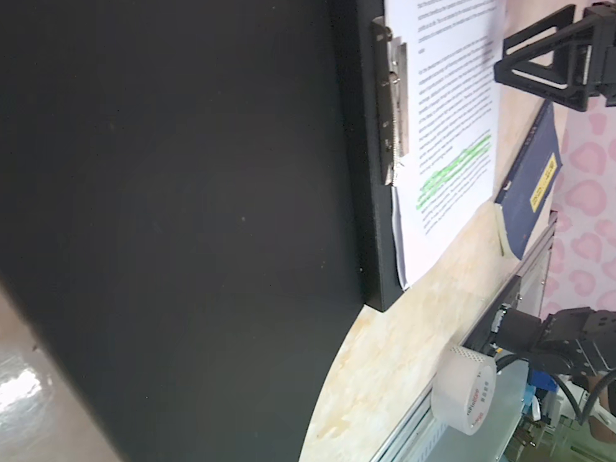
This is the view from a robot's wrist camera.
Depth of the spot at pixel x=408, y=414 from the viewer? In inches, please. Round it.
19 inches
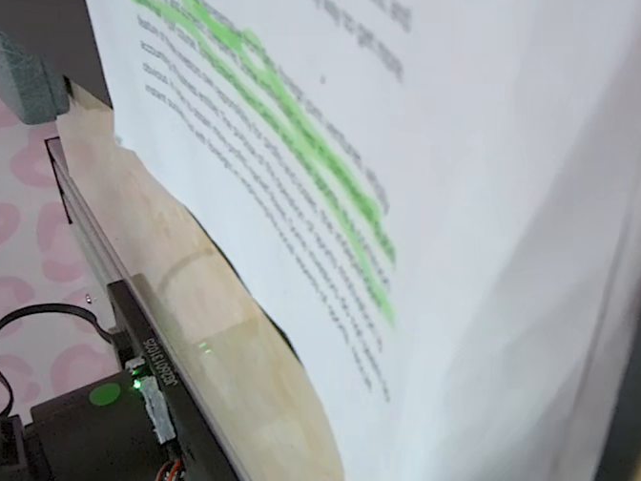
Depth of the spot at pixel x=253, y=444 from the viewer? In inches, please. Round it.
11 inches
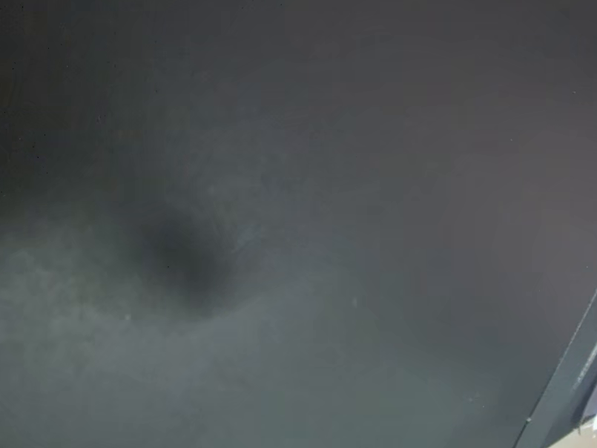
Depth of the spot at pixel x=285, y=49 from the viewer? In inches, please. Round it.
3 inches
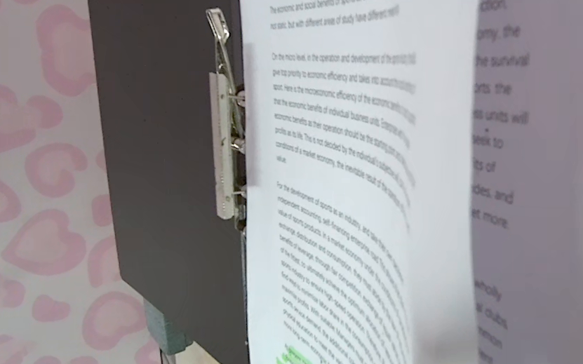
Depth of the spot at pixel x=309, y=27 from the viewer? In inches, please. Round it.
8 inches
